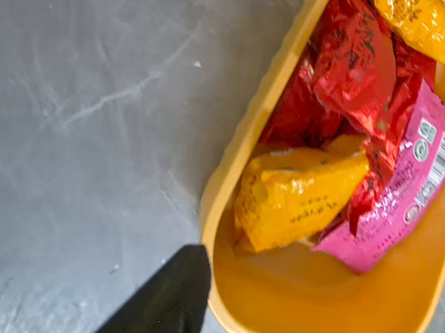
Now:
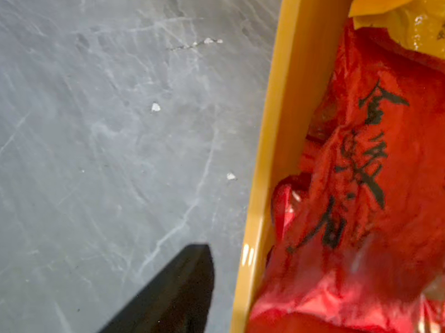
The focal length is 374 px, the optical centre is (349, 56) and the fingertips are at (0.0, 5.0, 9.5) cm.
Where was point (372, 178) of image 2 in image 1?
[370, 43]
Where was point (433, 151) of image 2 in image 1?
[387, 54]
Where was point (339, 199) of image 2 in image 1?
[359, 47]
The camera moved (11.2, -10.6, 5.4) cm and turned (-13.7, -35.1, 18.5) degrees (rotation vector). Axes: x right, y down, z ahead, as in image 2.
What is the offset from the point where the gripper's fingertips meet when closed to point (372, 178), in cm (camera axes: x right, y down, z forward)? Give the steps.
Same point in image 1: (370, 43)
Lens distortion: small
Corrected for the turn = (370, 43) rotated by (13.7, 35.1, -18.5) degrees = (623, -121)
Parallax in y = -121 − 178 = -299 px
Pixels from centre = -121 − 56 = -177 px
Depth = (focal length × move down − pixels from centre × move ahead) / parallax = (374 × (-10.6) − (-177) × 5.4) / (-299) = (-3964.4 − (-955.8)) / (-299) = -3008.6 / (-299) = 10.1 cm
Right of the camera ≈ 0.6 cm
Down from the camera ≈ 3.0 cm
From the fingertips = (right, down, depth) − fingertips = (0.6, 3.0, 10.1) − (0.0, 5.0, 9.5) = (0.6, -2.0, 0.6) cm
Between the fingers? maybe
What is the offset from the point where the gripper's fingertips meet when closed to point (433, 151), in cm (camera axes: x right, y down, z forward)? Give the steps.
Same point in image 1: (387, 54)
Lens distortion: small
Corrected for the turn = (387, 54) rotated by (13.7, 35.1, -18.5) degrees = (655, -118)
Parallax in y = -118 − 151 = -269 px
Pixels from centre = -118 − 56 = -174 px
Depth = (focal length × move down − pixels from centre × move ahead) / parallax = (374 × (-10.6) − (-174) × 5.4) / (-269) = (-3964.4 − (-939.6)) / (-269) = -3024.8 / (-269) = 11.2 cm
Right of the camera = (x − centre x) × depth / focal length = (433 − 349) × 11.2 / 374 = 2.5 cm
Down from the camera = (y − centre y) × depth / focal length = (151 − 56) × 11.2 / 374 = 2.8 cm
From the fingertips = (right, down, depth) − fingertips = (2.5, 2.8, 11.2) − (0.0, 5.0, 9.5) = (2.5, -2.2, 1.7) cm
Between the fingers? no
